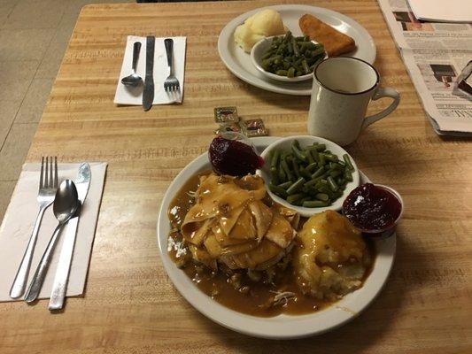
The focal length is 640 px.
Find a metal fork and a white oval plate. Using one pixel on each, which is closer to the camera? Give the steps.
Metal fork: pixel (43, 204), depth ≈ 72.5 cm
White oval plate: pixel (277, 321), depth ≈ 62.0 cm
Comparison: 62.0 < 72.5
Closer to the camera: white oval plate
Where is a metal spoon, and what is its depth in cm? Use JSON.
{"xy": [62, 217], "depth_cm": 71.0}
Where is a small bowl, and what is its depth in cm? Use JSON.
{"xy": [303, 143], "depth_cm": 76.3}
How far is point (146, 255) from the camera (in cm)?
69.1
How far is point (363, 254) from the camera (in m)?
0.655
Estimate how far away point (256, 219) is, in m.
0.642
